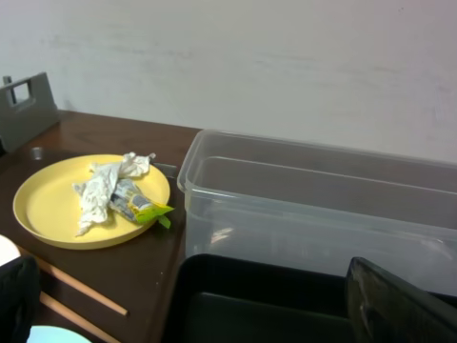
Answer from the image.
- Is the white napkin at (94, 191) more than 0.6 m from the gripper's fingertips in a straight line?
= no
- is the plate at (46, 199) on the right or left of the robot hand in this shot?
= left
